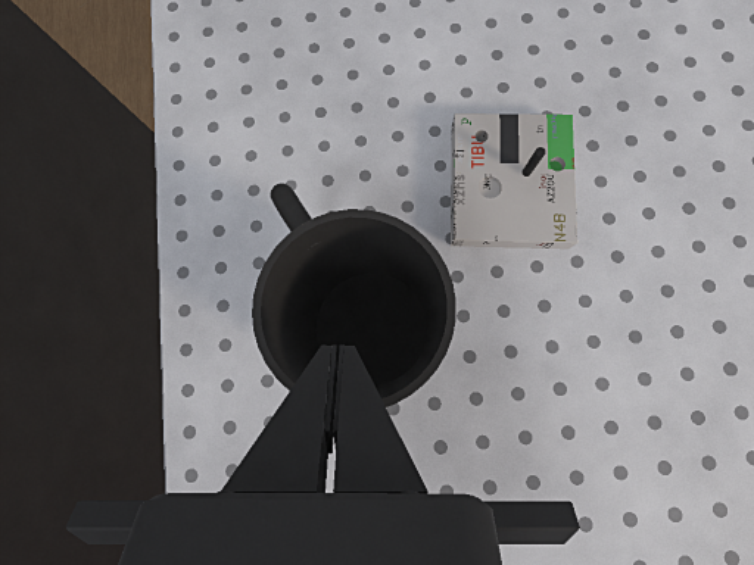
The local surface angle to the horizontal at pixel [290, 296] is 90°.
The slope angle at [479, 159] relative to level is 0°.
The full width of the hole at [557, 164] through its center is 9 millimetres.
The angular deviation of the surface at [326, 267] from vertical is 0°.
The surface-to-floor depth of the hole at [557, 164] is 5 millimetres.
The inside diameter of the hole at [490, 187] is 13 millimetres.
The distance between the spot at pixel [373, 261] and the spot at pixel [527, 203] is 96 millimetres.
